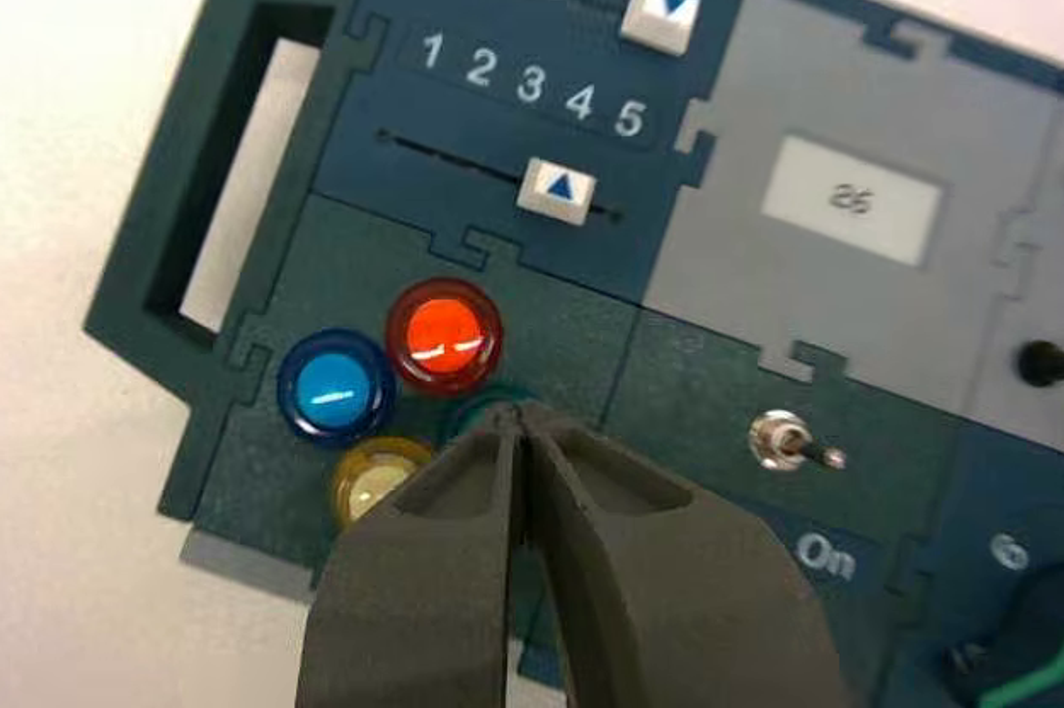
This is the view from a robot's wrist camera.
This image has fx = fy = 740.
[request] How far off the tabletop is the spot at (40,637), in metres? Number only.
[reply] 0.000
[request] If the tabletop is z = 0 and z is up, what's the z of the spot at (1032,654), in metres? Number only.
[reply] 0.103
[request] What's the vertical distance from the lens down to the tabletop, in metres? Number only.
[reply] 0.294
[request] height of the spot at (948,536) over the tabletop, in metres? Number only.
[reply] 0.086
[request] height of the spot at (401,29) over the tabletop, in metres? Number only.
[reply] 0.086
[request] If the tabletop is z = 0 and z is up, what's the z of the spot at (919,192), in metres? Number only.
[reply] 0.085
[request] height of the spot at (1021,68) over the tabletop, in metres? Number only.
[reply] 0.085
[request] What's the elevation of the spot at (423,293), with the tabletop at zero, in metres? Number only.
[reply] 0.091
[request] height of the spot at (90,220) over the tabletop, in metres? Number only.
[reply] 0.000
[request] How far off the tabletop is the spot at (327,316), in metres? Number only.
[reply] 0.087
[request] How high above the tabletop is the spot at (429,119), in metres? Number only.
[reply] 0.086
